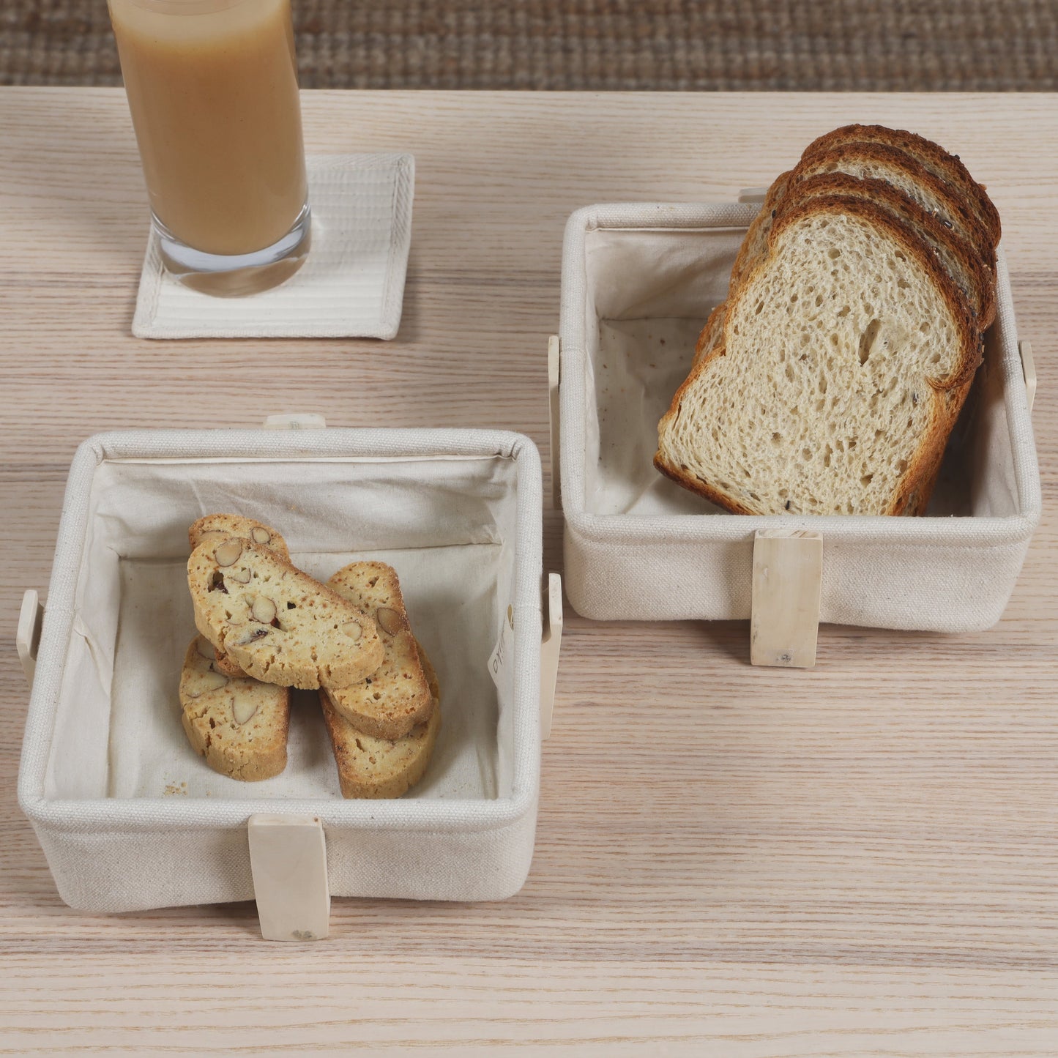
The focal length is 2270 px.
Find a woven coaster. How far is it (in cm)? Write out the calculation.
Position in the image: (327, 275)
Opposite edges: (137, 337), (409, 216)
Apparent size = √((409 - 137)² + (337 - 216)²) = 298 px
Physical size ≈ 11.6 cm
Depth = focal length × physical size / apparent size = 2270 × 11.6 / 298 = 88.4 cm
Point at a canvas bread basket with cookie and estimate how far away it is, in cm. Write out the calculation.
Position in the image: (206, 788)
Opposite edges: (23, 755), (539, 585)
Apparent size = √((539 - 23)² + (755 - 585)²) = 543 px
Physical size ≈ 17.4 cm
Depth = focal length × physical size / apparent size = 2270 × 17.4 / 543 = 72.7 cm
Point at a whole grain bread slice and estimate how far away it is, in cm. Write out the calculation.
Position in the image: (826, 370)
Opposite edges: (731, 510), (918, 237)
Apparent size = √((918 - 731)² + (510 - 237)²) = 331 px
Physical size ≈ 11.3 cm
Depth = focal length × physical size / apparent size = 2270 × 11.3 / 331 = 77.5 cm
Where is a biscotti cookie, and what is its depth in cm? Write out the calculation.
Position in the image: (278, 619)
Opposite edges: (187, 564), (371, 672)
Apparent size = √((371 - 187)² + (672 - 564)²) = 213 px
Physical size ≈ 6.8 cm
Depth = focal length × physical size / apparent size = 2270 × 6.8 / 213 = 72.5 cm
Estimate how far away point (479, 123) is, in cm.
95.2
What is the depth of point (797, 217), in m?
0.78
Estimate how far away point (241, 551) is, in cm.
73.1
